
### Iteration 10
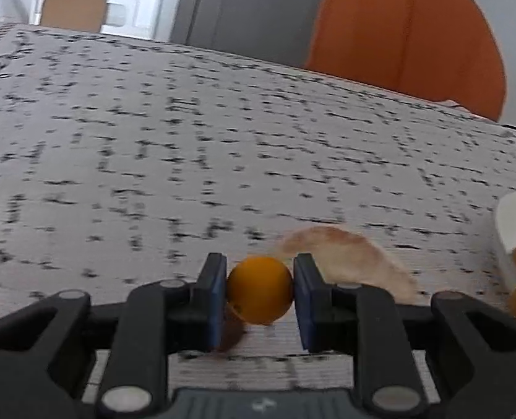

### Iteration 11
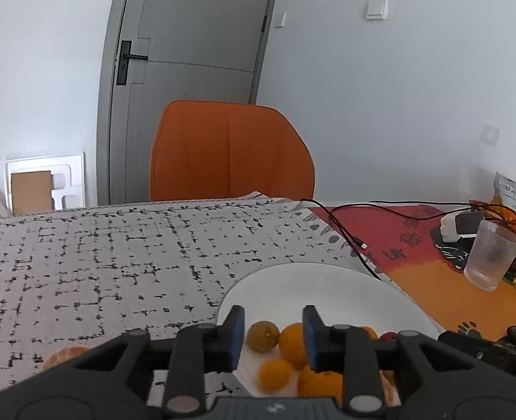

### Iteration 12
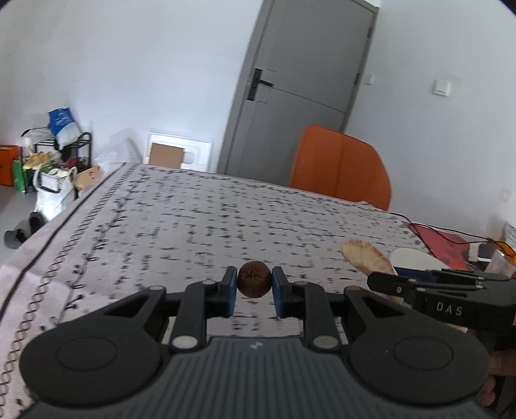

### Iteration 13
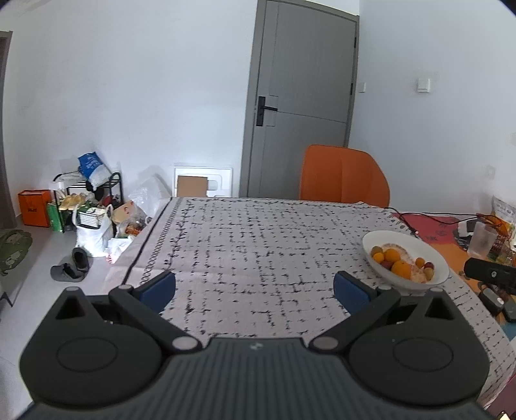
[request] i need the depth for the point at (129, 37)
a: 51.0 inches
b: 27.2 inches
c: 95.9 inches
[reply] a
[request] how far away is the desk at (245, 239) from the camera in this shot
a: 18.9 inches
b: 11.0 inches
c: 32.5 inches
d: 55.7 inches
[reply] a
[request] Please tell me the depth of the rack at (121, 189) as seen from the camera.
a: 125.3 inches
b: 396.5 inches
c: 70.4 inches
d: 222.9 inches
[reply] c
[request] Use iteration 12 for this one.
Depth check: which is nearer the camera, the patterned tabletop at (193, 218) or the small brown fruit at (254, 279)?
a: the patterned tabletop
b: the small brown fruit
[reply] b
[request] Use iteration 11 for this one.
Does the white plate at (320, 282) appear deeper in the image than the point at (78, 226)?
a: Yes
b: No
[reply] b
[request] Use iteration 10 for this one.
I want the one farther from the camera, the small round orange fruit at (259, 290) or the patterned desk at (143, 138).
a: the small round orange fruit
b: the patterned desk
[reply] b
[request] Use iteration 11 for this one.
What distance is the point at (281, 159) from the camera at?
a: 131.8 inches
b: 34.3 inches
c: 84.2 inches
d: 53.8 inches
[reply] b
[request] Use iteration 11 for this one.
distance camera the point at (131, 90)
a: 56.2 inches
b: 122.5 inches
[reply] a
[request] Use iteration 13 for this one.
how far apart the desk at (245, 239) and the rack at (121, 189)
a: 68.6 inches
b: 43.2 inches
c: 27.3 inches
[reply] a
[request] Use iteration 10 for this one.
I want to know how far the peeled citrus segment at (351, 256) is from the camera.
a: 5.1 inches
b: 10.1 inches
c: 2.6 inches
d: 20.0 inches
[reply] b
